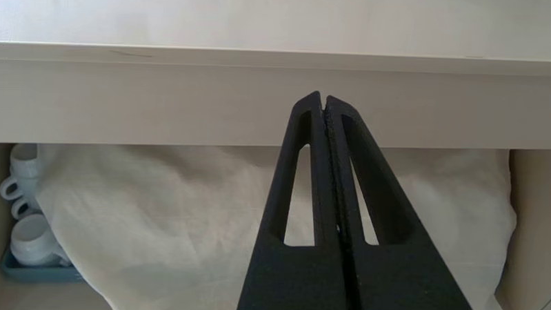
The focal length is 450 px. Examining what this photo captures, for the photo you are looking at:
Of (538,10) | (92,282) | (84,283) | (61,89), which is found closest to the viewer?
(61,89)

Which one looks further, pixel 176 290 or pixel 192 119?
pixel 176 290

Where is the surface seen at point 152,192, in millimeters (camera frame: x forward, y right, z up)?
(636, -171, -51)

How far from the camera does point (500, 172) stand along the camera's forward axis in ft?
2.23

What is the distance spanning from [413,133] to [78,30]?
0.28m

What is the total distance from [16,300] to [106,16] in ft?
1.77

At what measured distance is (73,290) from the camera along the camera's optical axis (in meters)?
0.70

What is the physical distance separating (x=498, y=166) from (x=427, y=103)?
1.260 feet

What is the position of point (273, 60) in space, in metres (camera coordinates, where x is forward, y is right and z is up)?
(0.329, -0.001, 0.070)

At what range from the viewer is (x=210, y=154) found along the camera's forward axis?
2.089 feet

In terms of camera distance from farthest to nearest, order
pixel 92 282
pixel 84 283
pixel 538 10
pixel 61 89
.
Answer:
pixel 84 283
pixel 92 282
pixel 538 10
pixel 61 89

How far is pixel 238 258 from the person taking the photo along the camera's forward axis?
0.67 metres

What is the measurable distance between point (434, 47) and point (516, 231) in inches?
19.40

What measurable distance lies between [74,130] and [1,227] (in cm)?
41.6

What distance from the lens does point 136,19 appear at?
1.126 ft

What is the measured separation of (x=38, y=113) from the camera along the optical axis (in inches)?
14.24

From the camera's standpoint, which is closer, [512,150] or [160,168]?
[160,168]

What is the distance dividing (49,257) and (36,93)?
42.2 centimetres

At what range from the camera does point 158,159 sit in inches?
25.40

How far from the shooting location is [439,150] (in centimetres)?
65.8

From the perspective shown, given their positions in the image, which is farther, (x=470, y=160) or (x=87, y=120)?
(x=470, y=160)

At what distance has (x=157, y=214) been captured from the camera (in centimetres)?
63.7

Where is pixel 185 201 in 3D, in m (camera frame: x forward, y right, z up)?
(0.634, -0.123, -0.064)
